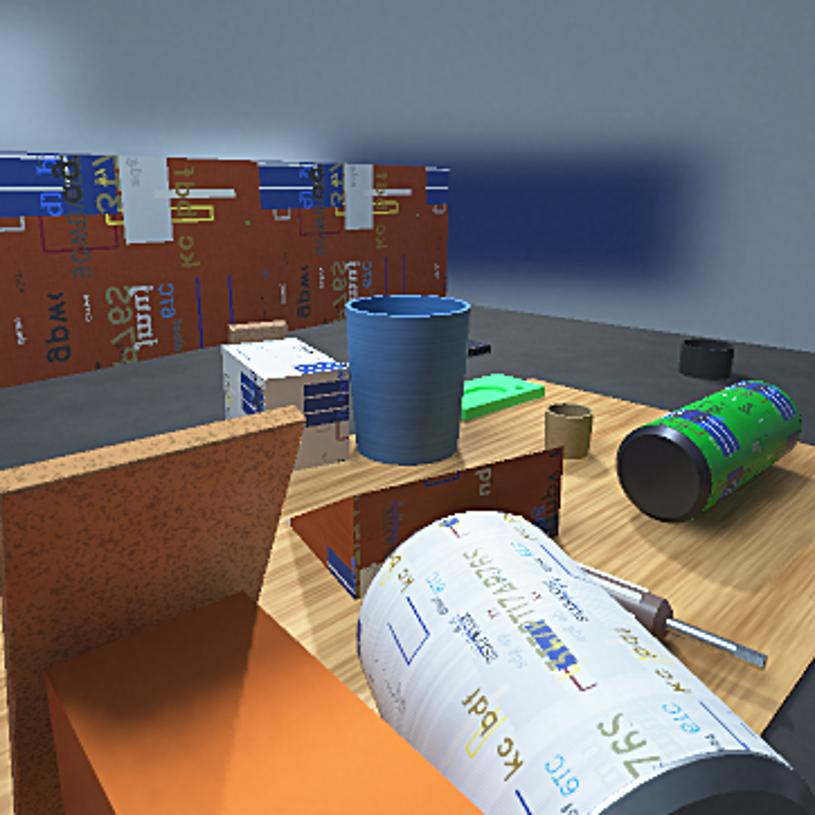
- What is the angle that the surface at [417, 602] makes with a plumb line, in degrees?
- 46 degrees
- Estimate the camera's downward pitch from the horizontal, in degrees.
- 18 degrees
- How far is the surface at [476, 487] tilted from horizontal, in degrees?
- 90 degrees
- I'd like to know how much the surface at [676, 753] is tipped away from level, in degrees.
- 3 degrees
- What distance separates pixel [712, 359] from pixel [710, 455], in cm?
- 32.5 centimeters
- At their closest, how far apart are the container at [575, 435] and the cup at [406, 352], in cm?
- 5.5 centimeters
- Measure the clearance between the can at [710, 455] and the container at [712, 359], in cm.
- 19.3 centimeters
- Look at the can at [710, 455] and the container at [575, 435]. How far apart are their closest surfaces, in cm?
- 4.8 centimeters
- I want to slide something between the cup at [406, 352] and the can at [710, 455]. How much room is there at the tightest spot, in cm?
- 10.8 centimeters
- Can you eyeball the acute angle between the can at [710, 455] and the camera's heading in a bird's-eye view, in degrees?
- 47 degrees
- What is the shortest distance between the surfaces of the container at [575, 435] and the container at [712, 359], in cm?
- 23.7 centimeters
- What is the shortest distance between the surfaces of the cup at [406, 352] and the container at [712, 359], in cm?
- 29.0 centimeters
